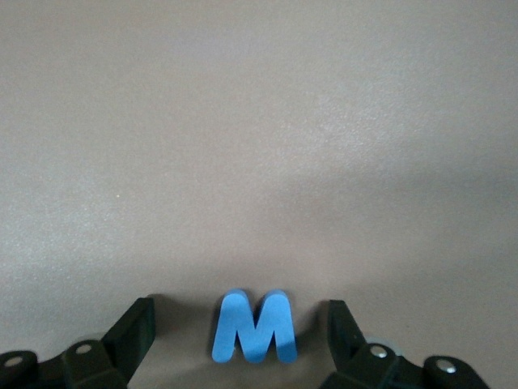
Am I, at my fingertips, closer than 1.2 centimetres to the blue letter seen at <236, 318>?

no

